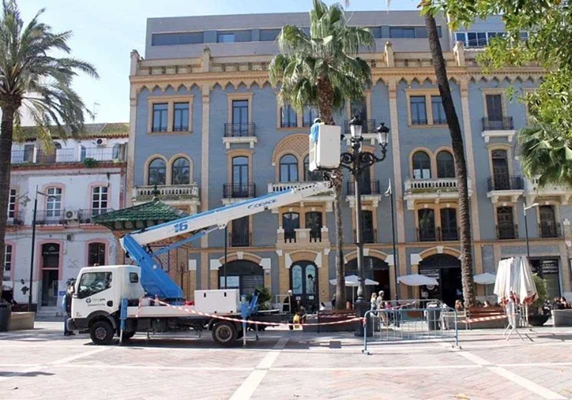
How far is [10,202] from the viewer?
3391 cm

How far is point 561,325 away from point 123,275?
14611 millimetres

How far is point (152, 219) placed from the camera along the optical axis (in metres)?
18.8

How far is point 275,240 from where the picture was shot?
3105 cm

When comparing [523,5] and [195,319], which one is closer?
[523,5]

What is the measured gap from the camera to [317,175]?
30750mm

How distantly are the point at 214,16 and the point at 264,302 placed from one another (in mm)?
27413

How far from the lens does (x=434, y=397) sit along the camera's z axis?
7625 millimetres

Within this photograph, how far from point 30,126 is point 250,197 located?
17.0m

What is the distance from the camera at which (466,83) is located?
32.1 meters

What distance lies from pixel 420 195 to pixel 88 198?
67.6 feet

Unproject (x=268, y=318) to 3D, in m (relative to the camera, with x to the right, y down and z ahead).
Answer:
(-0.51, 3.41, 15.05)

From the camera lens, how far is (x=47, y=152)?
82.5ft

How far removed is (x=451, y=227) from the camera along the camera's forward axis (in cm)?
3081

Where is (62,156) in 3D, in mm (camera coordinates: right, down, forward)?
(-15030, -2903, 35188)

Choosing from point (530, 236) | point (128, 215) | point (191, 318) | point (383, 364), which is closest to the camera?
point (383, 364)

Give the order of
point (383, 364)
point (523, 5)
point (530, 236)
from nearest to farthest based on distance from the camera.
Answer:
point (523, 5), point (383, 364), point (530, 236)

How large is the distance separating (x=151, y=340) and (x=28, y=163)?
2318 cm

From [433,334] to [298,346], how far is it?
4.35 metres

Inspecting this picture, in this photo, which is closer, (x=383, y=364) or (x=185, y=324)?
(x=383, y=364)

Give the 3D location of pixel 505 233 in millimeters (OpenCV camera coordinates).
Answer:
(12871, 1971, 30656)

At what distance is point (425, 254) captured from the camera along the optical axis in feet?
99.7

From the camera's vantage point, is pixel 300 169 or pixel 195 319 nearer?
pixel 195 319
